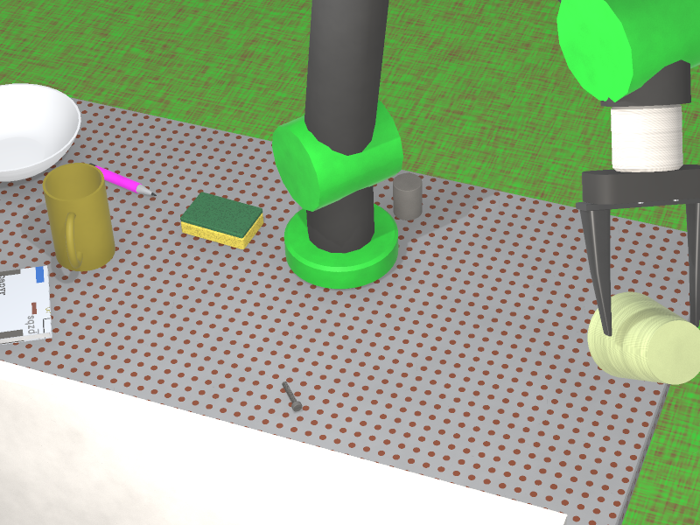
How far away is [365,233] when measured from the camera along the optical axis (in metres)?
2.043

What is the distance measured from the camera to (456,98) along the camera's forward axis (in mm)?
3428

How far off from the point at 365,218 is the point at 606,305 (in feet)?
1.764

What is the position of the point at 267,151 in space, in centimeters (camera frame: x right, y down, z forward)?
(-10.8, -14.4, 225.3)

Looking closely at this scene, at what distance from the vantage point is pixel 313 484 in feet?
4.633

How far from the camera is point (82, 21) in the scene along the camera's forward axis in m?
3.675

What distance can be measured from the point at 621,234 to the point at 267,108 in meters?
1.431

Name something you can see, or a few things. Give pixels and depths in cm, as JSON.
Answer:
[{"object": "cylinder", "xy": [407, 196], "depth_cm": 211.4}, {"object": "marker", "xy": [124, 182], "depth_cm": 219.6}]

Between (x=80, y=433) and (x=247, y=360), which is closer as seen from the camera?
(x=80, y=433)

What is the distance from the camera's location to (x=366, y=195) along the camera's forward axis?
6.588 ft

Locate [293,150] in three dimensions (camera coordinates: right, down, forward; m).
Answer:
(-0.064, -0.126, 1.958)

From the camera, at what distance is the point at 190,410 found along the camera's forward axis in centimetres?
190.9

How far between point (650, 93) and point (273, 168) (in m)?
0.813

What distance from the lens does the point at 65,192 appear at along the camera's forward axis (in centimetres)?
208.9

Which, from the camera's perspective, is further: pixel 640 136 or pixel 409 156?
pixel 409 156

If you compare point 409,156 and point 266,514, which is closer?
point 266,514

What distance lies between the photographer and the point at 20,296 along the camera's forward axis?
2.045m

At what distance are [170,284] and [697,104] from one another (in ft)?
5.357
